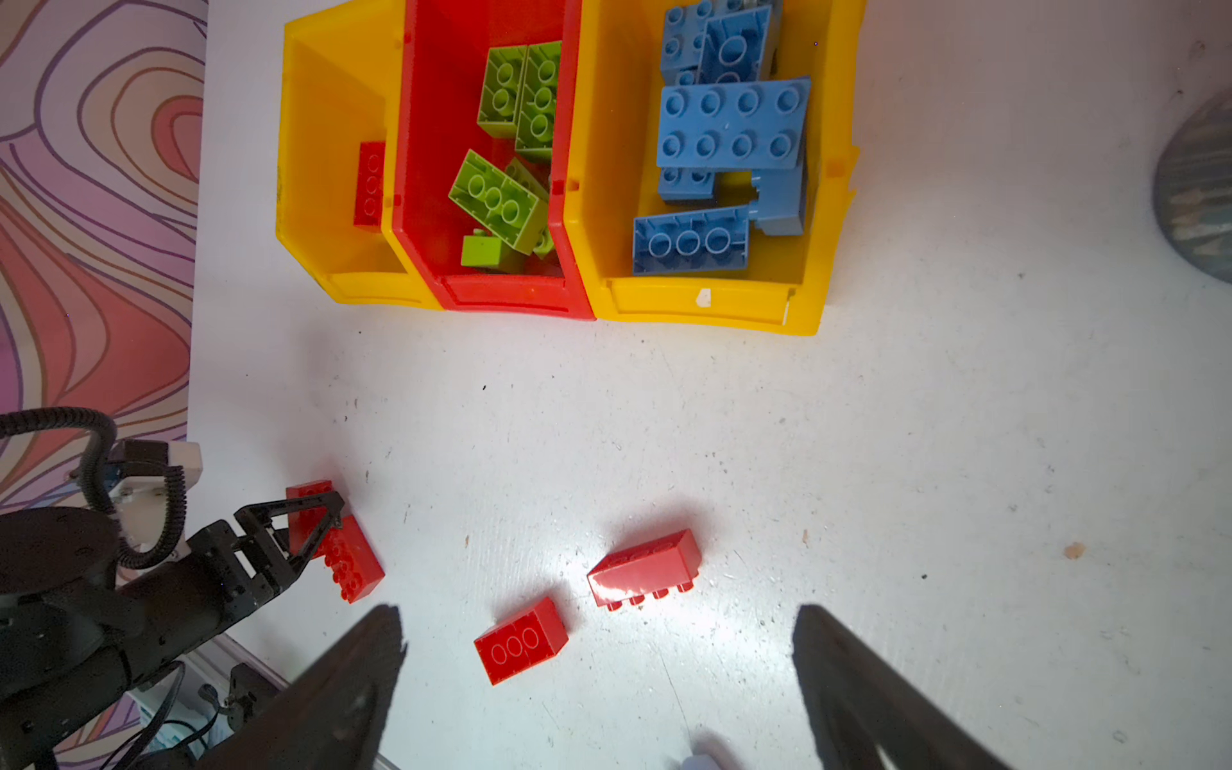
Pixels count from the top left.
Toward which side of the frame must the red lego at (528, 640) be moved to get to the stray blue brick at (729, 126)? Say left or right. right
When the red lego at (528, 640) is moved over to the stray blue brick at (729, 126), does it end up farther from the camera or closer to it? closer
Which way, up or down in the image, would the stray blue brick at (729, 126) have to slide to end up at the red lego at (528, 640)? down
